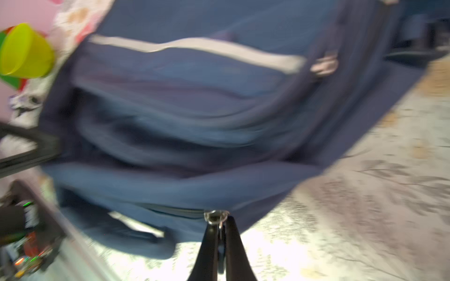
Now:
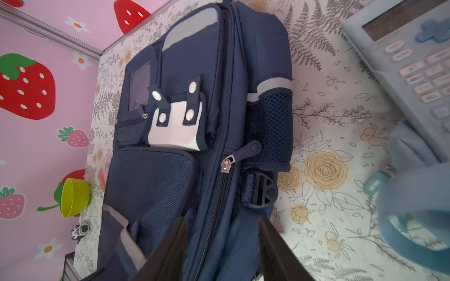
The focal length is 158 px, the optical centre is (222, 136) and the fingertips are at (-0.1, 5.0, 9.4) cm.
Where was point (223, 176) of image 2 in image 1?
[382, 7]
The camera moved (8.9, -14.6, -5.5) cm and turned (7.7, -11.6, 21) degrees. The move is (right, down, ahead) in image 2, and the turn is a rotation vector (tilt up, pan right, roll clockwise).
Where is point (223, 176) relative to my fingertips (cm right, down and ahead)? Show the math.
Match in image 1: (382, 7)
Lens distortion: small
Corrected for the turn = (382, 7) rotated by (-7.7, 11.6, -21) degrees = (369, -39)
Shift in y = -39 - 176 = -215 px
Pixels from centre = -39 - 136 = -175 px
Depth = (focal length × move down - pixels from centre × move ahead) / shift = (158 × (-14.6) - (-175) × (-5.5)) / (-215) = (-2306.8 - 962.5) / (-215) = -3269.3 / (-215) = 15.2 cm
Right of the camera ≈ 0.1 cm
Down from the camera ≈ 3.6 cm
Offset = (right, down, depth) - fingertips = (0.1, 3.6, 15.2) - (-0.1, 5.0, 9.4) = (0.2, -1.4, 5.8) cm
Between the fingers? no
